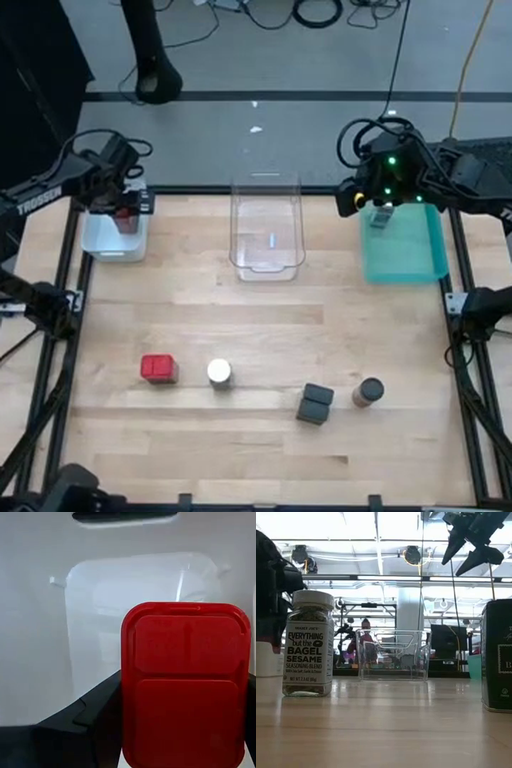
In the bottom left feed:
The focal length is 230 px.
Question: Under 1.6 centimeters from my fingertips to the red tin @ (184, 683)?
A) No B) Yes
Answer: A

